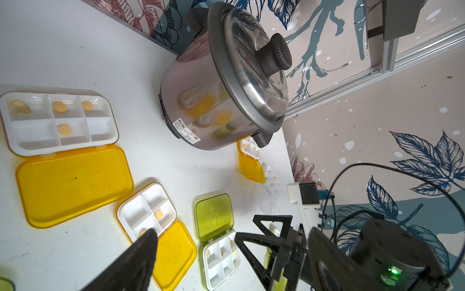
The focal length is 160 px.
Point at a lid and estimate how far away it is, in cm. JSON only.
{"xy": [70, 182], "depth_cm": 19.3}
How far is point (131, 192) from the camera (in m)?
0.237
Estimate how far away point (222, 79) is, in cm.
19.8
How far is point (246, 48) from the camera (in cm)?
21.5
